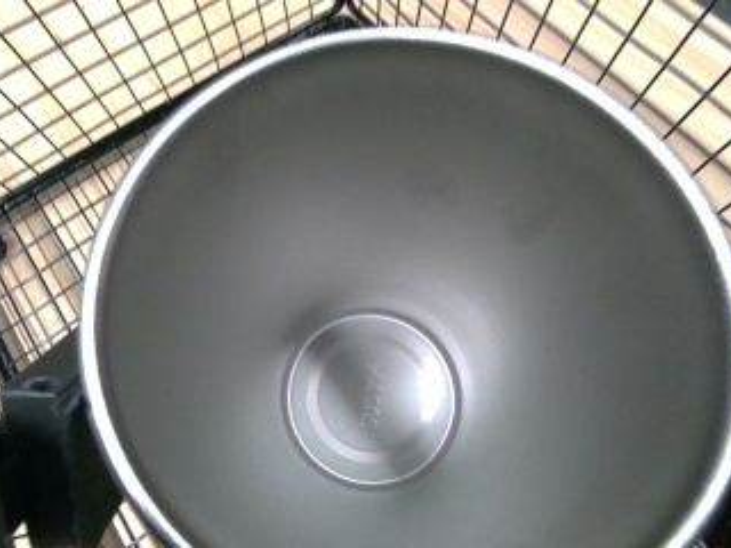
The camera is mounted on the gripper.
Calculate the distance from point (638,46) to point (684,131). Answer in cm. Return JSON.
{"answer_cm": 4.6}
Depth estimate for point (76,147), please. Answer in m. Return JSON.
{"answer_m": 0.208}
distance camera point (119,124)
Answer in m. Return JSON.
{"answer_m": 0.214}
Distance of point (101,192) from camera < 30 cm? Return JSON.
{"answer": true}
